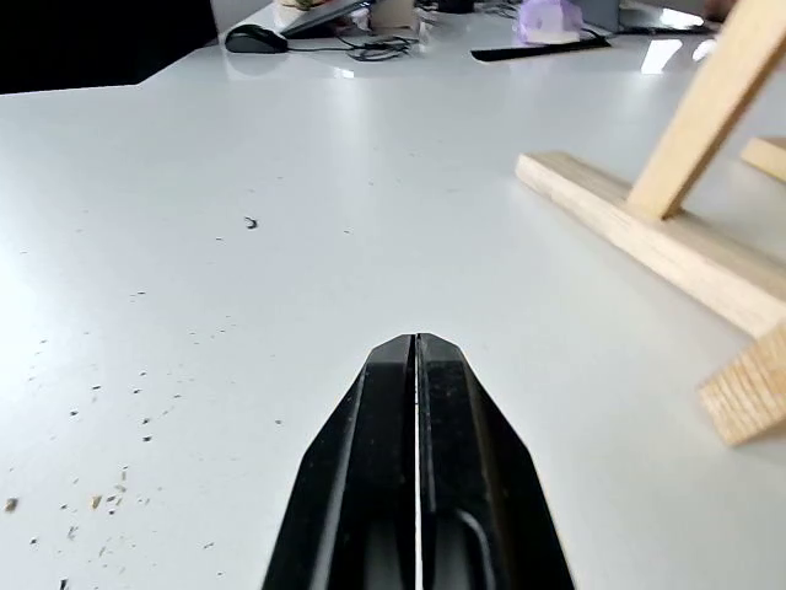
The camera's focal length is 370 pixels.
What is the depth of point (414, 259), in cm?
22.0
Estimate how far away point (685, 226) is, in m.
0.214
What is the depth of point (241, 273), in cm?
21.2
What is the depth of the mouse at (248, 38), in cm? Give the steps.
True span ≈ 9.8 cm
Endpoints: (225, 38), (284, 38)
Apparent span = 284 - 225 = 59 px
Depth = focal length · true span / apparent span = 370 · 9.8 / 59 = 61.5 cm
